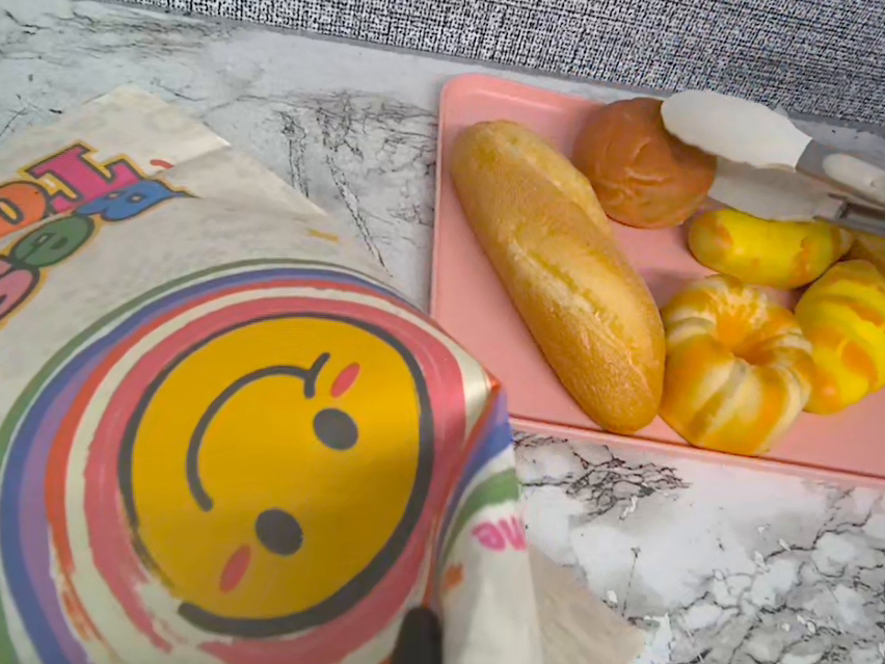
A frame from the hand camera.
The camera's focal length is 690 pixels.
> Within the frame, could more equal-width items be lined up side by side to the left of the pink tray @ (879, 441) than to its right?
Yes
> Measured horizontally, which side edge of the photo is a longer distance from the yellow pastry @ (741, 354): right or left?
Left
